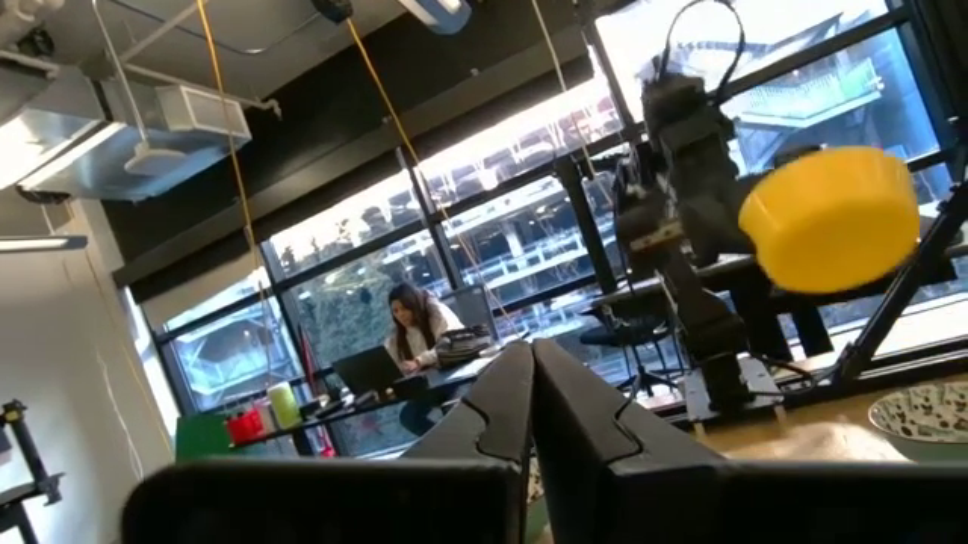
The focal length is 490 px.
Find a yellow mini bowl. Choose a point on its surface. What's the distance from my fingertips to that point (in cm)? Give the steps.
Where the fingertips would meet: pixel (534, 362), depth ~ 11.0 cm
Yellow mini bowl: pixel (828, 213), depth ~ 35.4 cm
Forward = object depth - fingertip depth = 35.4 - 11.0 = 24.4 cm
Right of the fingertips ~ 23.8 cm
Down from the fingertips ~ -6.5 cm
Straight-line distance = sqrt(forward**2 + right**2 + down**2) = sqrt(24.4**2 + 23.8**2 + (-6.5)**2) = 34.7 cm
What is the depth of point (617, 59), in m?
2.922
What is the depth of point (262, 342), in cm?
381.3
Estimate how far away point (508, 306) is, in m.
3.380
